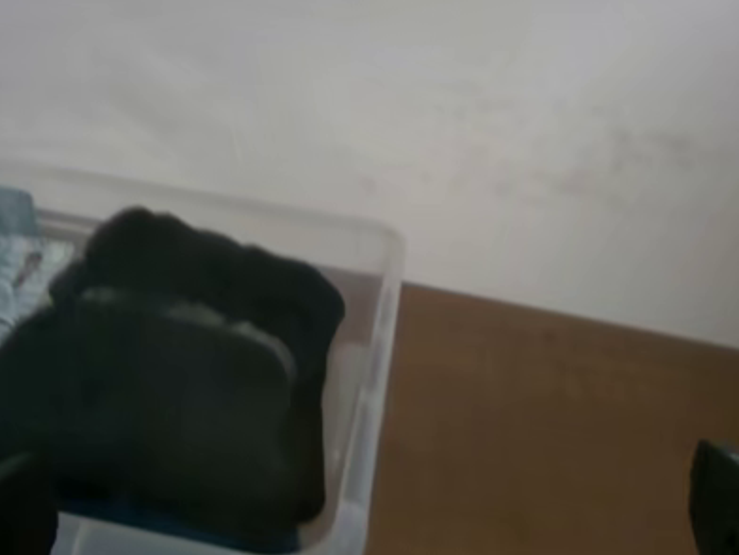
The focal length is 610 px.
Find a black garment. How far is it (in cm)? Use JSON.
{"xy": [159, 408], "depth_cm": 20.8}
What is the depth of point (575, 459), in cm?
42.7
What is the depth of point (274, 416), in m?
0.222
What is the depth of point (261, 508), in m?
0.204
